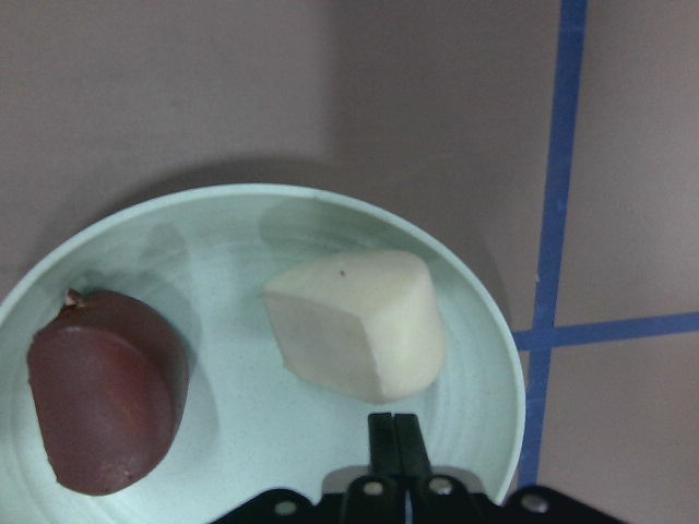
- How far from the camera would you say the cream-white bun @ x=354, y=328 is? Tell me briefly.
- It's 15.6 centimetres away.
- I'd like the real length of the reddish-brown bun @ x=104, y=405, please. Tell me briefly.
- My estimate is 6.5 centimetres.
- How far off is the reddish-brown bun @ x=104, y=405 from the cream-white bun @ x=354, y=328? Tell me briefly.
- Close to 7.9 centimetres.
